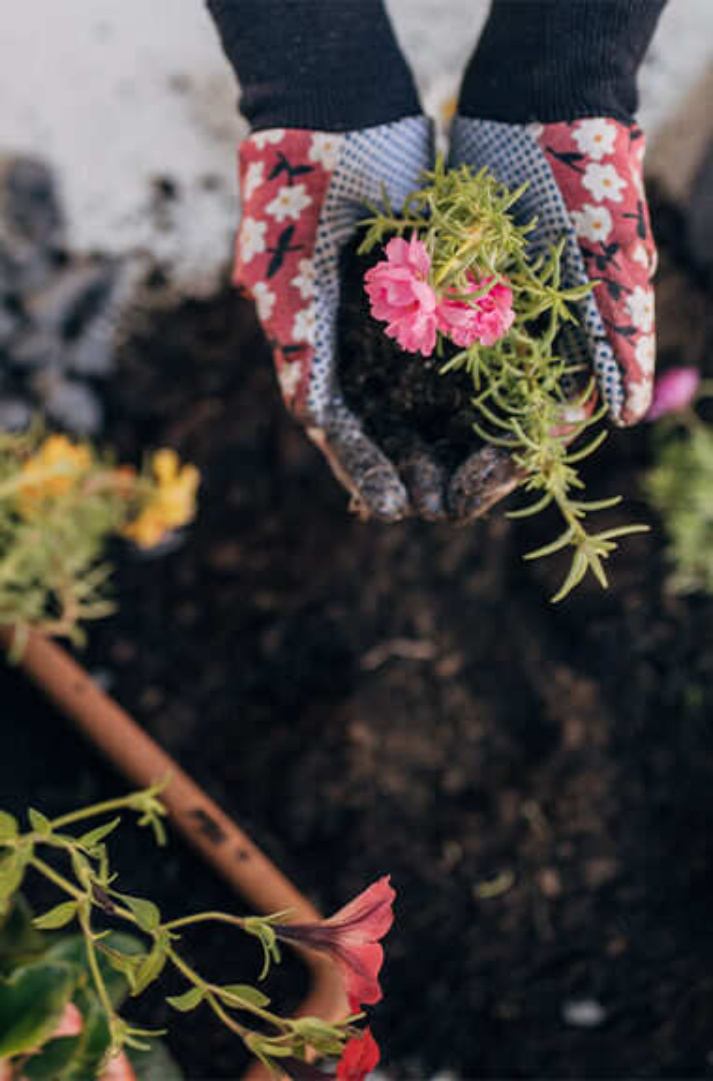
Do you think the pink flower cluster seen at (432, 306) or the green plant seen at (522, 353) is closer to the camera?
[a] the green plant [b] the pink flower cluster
[b]
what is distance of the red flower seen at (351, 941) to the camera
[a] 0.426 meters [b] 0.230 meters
[a]
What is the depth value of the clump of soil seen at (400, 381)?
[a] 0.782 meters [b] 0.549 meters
[b]
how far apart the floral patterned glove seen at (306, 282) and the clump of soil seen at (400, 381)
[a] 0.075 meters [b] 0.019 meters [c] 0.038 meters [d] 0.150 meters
[a]
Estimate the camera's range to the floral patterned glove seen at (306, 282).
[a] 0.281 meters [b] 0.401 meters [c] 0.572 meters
[c]
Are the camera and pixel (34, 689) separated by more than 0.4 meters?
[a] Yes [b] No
[a]
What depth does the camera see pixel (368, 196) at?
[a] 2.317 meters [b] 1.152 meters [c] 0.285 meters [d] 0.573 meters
[d]
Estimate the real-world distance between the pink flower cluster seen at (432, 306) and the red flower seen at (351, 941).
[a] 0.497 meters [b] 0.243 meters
[b]
